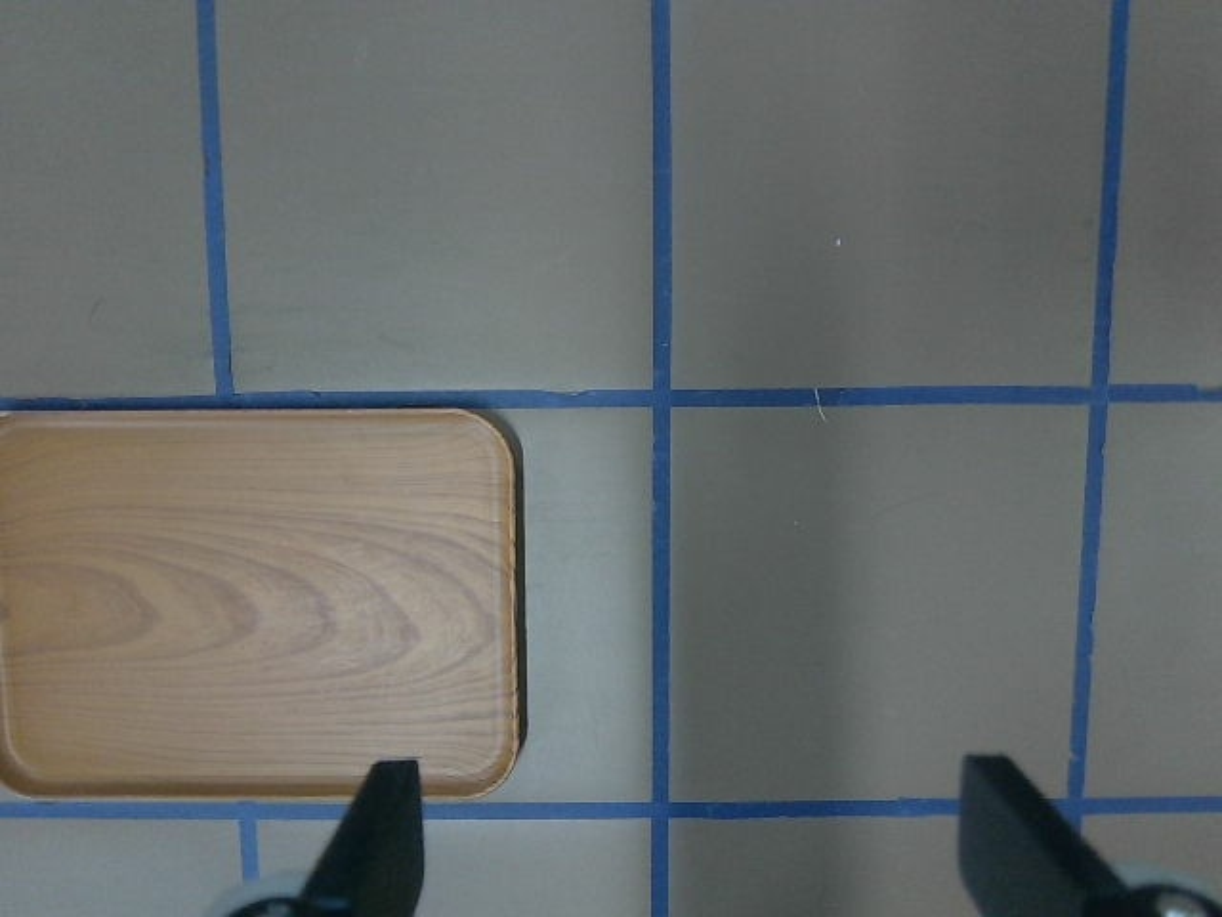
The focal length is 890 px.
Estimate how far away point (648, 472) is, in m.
0.495
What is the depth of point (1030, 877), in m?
0.122
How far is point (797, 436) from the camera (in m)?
0.493
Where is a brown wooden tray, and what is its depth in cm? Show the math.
Position in the image: (249, 595)
Endpoints: (261, 413), (261, 797)
Size in the image = 797 - 413 = 384 px
Actual size ≈ 22.3 cm
Depth = focal length × actual size / size in the image = 890 × 22.3 / 384 = 51.7 cm
